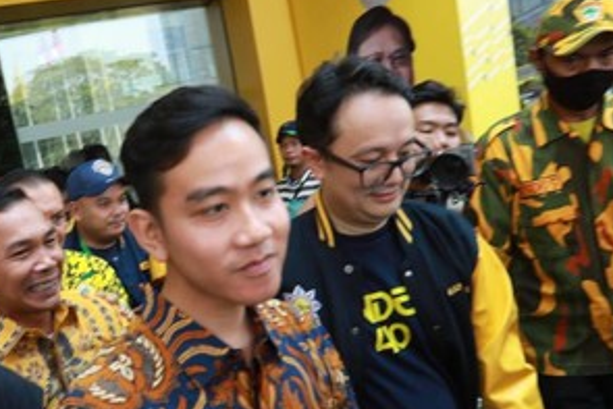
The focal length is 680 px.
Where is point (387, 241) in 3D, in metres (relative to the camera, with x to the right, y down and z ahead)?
(0.20, 0.10, 1.83)

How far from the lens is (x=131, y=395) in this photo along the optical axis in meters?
1.05

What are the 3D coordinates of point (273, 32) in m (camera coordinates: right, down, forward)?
(-0.39, -1.83, 7.53)

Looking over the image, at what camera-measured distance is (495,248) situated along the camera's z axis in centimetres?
233

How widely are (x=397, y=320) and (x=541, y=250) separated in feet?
2.46

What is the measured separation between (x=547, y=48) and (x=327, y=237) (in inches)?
39.1

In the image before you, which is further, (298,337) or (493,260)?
(493,260)

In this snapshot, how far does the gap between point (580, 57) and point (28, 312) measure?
1839 millimetres

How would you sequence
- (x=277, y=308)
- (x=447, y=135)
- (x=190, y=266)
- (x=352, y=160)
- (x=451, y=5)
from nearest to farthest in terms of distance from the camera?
1. (x=190, y=266)
2. (x=277, y=308)
3. (x=352, y=160)
4. (x=447, y=135)
5. (x=451, y=5)

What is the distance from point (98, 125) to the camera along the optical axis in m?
7.16

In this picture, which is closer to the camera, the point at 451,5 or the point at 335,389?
the point at 335,389

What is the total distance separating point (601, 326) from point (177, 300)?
5.08 feet

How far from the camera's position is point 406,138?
180 centimetres

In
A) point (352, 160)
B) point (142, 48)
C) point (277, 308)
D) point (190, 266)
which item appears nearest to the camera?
point (190, 266)

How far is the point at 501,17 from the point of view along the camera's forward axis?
655 centimetres

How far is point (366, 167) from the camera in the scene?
1742 millimetres

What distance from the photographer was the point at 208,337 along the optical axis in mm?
1120

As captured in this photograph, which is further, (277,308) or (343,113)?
(343,113)

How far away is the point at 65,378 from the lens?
191 centimetres

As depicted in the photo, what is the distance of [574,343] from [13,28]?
6.14 metres

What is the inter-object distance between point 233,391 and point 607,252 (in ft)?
5.02

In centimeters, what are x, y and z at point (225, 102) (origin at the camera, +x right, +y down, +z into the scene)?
(-14, -17, 118)

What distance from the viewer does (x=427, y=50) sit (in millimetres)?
6537
